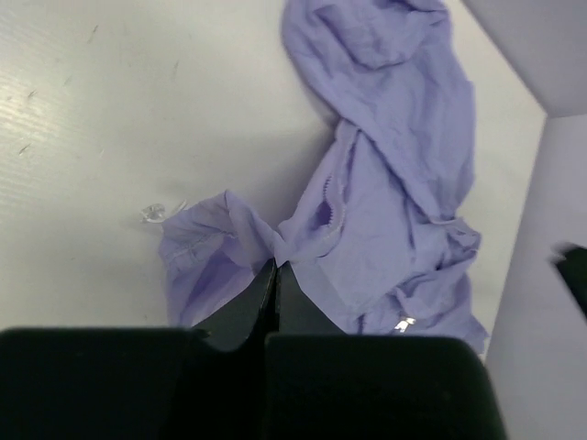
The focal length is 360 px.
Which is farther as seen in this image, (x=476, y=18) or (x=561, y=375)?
(x=561, y=375)

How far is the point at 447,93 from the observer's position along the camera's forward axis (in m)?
0.462

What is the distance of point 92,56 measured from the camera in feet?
0.891

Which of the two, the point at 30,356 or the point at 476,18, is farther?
the point at 476,18

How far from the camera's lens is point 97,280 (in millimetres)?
292

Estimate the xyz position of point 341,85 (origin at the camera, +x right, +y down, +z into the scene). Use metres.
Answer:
(0.055, -0.150, 0.394)

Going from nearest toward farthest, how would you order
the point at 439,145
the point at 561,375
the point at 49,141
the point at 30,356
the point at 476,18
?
the point at 30,356
the point at 49,141
the point at 439,145
the point at 476,18
the point at 561,375

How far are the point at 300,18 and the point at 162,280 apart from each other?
0.929 ft

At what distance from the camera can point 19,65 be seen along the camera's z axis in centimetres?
24.8

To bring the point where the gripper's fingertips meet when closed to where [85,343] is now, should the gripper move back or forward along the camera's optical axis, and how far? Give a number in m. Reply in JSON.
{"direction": "back", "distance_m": 0.116}

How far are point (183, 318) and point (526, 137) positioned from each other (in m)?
0.734

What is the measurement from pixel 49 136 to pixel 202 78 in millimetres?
133

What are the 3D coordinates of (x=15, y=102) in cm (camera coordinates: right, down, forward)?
(-19.4, -8.4, 24.9)

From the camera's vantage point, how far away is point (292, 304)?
9.5 cm

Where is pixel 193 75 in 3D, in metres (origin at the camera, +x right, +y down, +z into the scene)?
(-0.087, -0.131, 0.317)

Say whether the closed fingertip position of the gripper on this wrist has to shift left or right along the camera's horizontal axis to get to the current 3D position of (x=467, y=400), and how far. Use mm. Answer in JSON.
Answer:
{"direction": "right", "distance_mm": 21}

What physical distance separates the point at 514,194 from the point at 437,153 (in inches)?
13.38

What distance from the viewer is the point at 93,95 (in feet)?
0.904

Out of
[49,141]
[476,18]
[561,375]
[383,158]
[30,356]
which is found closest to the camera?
[30,356]

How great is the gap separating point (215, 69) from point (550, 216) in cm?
72.7

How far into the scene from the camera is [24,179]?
25.7cm

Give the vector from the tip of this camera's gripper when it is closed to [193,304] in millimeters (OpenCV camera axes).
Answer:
(-77, 52, 153)

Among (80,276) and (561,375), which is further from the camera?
(561,375)

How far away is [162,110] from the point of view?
0.306 meters

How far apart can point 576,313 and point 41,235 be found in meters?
0.825

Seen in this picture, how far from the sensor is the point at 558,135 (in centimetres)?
74.8

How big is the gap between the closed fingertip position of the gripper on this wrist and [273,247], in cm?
1.0
